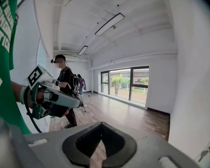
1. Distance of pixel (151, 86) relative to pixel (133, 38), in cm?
approx. 217.3 centimeters
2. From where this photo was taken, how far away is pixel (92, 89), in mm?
approx. 4853 millimeters
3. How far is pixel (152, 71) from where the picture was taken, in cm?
approx. 194.6 centimeters
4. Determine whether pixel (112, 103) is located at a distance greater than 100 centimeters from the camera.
yes
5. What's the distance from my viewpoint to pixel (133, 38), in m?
approx. 2.277 meters
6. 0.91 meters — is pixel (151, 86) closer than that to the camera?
no
